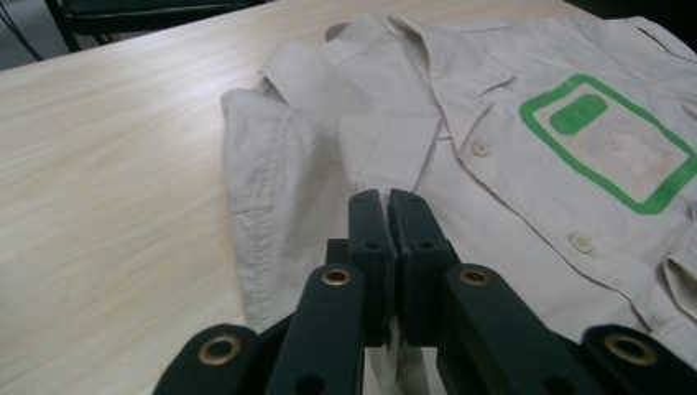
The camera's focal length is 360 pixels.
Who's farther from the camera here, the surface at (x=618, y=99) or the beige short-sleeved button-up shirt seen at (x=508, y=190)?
The surface at (x=618, y=99).
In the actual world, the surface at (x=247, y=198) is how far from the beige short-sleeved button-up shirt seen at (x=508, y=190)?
About 143 millimeters.
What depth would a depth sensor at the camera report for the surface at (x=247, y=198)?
About 167 millimeters.
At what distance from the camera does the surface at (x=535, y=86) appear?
About 265 millimeters.
